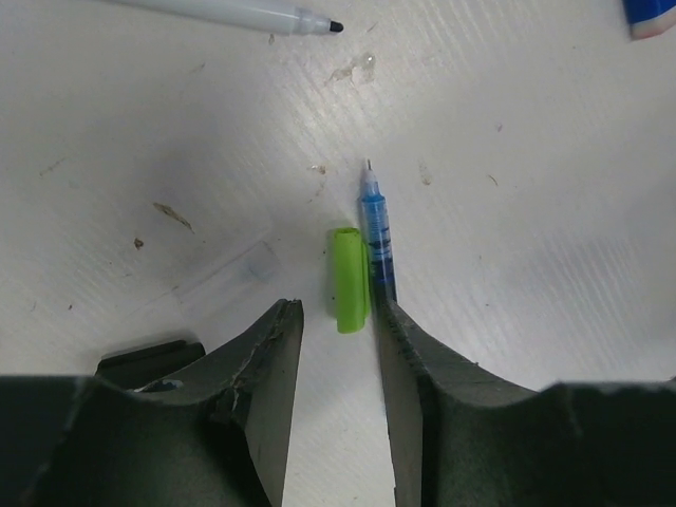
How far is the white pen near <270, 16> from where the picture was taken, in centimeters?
13.2 cm.
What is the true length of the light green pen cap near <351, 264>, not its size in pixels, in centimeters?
4.3 cm.
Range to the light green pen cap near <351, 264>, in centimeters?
16.3 cm.
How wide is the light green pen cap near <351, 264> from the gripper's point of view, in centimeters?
1.4 cm.
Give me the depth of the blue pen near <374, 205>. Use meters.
0.157 m.
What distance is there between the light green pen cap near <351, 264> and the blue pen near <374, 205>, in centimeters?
2.5 cm.
